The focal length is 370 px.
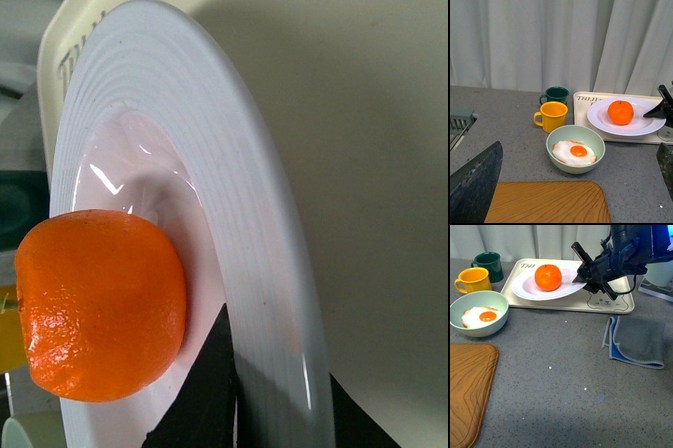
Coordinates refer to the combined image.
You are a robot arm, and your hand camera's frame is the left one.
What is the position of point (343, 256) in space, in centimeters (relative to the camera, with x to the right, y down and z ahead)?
(3.7, 1.0, 11.7)

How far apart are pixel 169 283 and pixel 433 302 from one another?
0.08 metres

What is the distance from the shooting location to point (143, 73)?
4.22 inches

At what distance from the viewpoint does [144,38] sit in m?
0.10

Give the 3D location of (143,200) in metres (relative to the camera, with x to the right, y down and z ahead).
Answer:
(-0.037, -0.011, 0.169)

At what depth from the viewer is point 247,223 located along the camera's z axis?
6.7cm

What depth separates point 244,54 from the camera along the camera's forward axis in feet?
0.45

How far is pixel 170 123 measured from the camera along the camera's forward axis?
0.10m

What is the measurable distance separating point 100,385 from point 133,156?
0.302 feet

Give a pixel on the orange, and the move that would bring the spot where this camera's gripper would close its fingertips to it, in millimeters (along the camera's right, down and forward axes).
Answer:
(98,303), offset (-44, 2, 19)

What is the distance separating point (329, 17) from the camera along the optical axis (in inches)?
4.41

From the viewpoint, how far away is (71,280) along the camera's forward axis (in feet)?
0.40

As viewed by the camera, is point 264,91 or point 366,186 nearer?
point 366,186

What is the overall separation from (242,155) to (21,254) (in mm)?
102

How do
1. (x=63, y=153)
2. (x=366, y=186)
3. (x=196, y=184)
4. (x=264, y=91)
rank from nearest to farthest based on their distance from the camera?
(x=196, y=184)
(x=366, y=186)
(x=264, y=91)
(x=63, y=153)

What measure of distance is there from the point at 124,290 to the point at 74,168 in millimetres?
96

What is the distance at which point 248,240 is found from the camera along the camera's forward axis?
68mm

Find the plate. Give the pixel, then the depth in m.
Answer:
(215,186), 0.076 m

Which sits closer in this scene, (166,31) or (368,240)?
(166,31)
